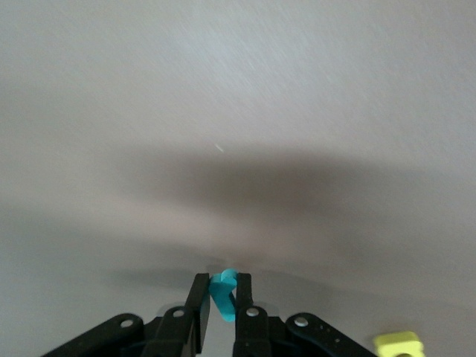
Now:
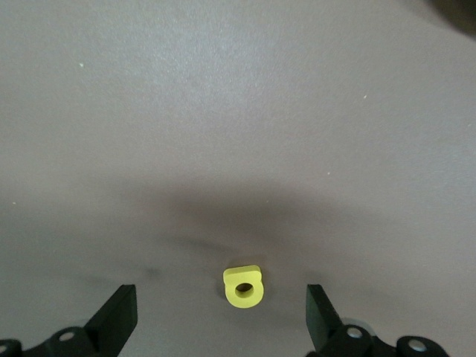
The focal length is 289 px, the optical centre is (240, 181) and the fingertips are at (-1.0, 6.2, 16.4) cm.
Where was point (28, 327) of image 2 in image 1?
out of view
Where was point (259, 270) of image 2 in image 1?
[417, 339]
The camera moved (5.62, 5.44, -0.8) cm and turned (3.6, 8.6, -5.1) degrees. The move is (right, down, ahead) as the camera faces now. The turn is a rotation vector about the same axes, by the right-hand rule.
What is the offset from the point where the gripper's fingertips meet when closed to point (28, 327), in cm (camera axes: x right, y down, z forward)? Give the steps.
In image 1: out of view, so can't triangulate
Depth by eye: about 18.4 cm
Right of the camera = (x - centre x) * depth / focal length = (28 - 240) * 18.4 / 289 = -13.5 cm
Down from the camera = (y - centre y) * depth / focal length = (327 - 181) * 18.4 / 289 = 9.3 cm
From the fingertips = (right, down, depth) - fingertips = (-13.5, 9.3, 18.4) - (-1.0, 6.2, 16.4) = (-12.5, 3.1, 2.0) cm
Would closing now pinch that exact spot? no
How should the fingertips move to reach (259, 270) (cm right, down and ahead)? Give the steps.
In image 1: (417, 339)
Lens distortion: small
Without the rotation = (417, 339) rotated by (-3.6, -8.6, 5.1) degrees = (353, 364)
Shift in x = 353 - 259 = 94 px
Pixels from centre = 353 - 240 = 113 px
Depth = (focal length * move right - pixels from centre * move ahead) / shift = (289 * 5.62 - 113 * (-0.8)) / 94 = (1624.18 - (-90.4)) / 94 = 1714.58 / 94 = 18.2 cm
Right of the camera = (x - centre x) * depth / focal length = (259 - 240) * 18.2 / 289 = 1.2 cm
Down from the camera = (y - centre y) * depth / focal length = (270 - 181) * 18.2 / 289 = 5.6 cm
From the fingertips = (right, down, depth) - fingertips = (1.2, 5.6, 18.2) - (-1.0, 6.2, 16.4) = (2.2, -0.6, 1.8) cm
Would closing now pinch that exact spot? no
